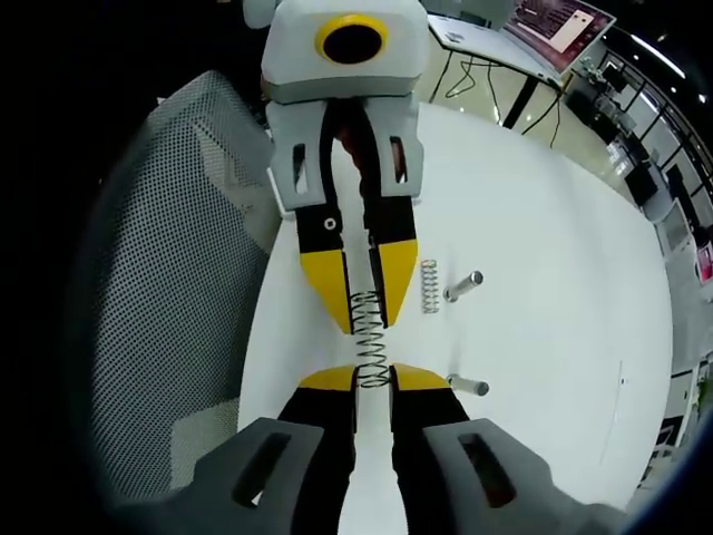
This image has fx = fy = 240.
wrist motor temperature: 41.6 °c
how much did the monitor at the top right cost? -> can't tell from the photo
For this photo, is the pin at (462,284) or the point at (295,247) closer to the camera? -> pin at (462,284)
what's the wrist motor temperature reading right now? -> the wrist motor is at 41.6 °c.
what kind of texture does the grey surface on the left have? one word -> mesh
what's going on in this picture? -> two grippers with yellow tips are holding a metal coil between them over a white table, with another coil and two small metal cylinders nearby and an office in the background.
